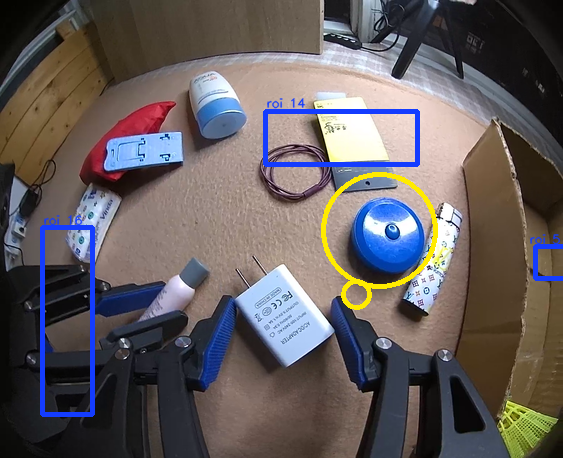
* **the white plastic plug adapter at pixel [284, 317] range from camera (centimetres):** 10.7
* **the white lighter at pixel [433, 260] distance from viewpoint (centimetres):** 11.6
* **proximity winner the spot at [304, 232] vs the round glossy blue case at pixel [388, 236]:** round glossy blue case at pixel [388, 236]
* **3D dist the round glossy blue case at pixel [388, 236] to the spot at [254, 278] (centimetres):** 8.8
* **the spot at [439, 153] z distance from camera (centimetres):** 14.8
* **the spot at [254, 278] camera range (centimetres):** 13.8
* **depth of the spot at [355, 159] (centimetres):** 15.0
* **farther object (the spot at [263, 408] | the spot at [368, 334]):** spot at [263, 408]
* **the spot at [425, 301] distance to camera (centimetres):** 10.9
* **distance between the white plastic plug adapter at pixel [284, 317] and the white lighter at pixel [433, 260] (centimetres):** 10.0
